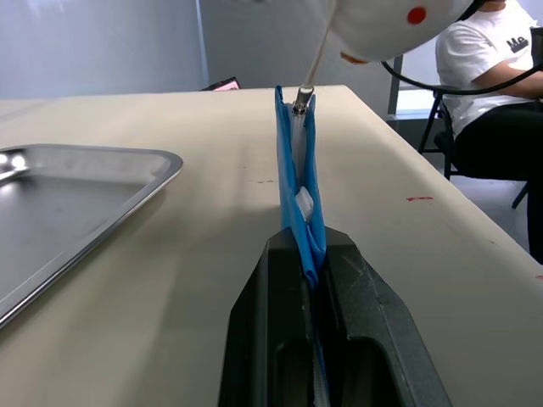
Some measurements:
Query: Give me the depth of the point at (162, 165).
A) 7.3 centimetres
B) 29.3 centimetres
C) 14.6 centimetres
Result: B)
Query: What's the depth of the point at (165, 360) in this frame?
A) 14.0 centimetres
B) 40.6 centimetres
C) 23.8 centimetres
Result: A)
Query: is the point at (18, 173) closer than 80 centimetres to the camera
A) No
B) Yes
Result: B)
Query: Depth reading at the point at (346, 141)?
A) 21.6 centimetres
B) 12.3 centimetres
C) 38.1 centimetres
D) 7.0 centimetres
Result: C)
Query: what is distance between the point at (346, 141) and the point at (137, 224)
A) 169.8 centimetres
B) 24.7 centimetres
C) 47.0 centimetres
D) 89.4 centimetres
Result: B)
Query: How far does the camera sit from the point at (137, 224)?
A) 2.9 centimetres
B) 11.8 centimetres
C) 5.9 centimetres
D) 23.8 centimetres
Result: D)
